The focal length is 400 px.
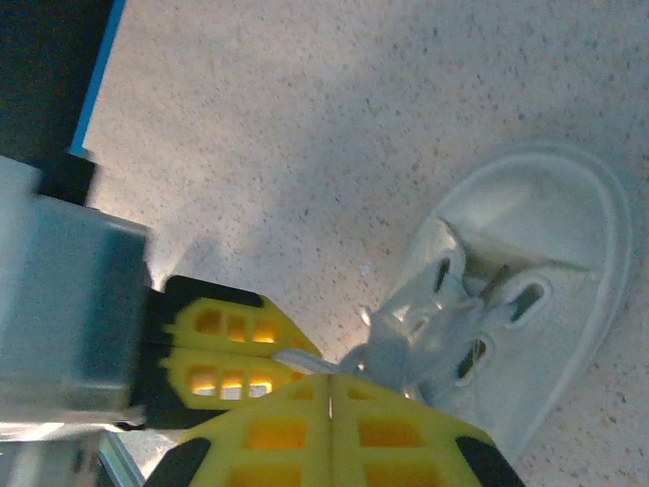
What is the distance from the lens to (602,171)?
149 millimetres

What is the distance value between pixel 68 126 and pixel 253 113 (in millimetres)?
395

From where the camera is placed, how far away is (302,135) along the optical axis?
298 millimetres

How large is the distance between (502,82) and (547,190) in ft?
0.309

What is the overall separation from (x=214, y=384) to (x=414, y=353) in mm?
79

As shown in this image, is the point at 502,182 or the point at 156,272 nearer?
the point at 502,182

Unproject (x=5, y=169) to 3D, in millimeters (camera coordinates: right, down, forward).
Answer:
(-60, -15, 74)

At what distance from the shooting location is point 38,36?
1.640ft

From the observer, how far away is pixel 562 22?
0.202 m

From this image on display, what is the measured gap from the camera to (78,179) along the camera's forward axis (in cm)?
8.3

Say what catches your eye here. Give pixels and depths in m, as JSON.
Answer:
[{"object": "shoe", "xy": [548, 233], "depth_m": 0.152}]

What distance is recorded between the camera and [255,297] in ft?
0.525

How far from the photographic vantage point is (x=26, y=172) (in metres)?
0.076

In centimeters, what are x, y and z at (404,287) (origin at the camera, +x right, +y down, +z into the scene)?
(3.8, 1.9, 19.3)

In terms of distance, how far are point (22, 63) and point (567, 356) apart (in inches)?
25.73

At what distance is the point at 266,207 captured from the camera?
12.32 inches

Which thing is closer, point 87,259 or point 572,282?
point 87,259

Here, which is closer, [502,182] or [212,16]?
[502,182]
